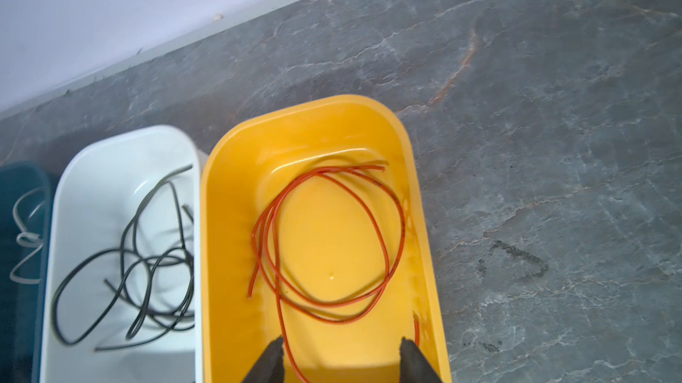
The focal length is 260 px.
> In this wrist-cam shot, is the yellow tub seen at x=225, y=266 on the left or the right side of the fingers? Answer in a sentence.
Relative to the gripper, the yellow tub seen at x=225, y=266 is on the left.
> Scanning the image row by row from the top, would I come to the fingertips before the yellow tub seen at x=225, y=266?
No.
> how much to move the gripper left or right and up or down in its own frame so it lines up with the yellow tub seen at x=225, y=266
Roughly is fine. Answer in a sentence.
To line the gripper up with the yellow tub seen at x=225, y=266 in its own frame, it should move 9 cm left and 4 cm down.
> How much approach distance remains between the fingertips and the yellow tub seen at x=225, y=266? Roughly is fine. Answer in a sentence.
Moving straight along its axis, the tool tip reaches the level of the yellow tub seen at x=225, y=266 after 10 cm.
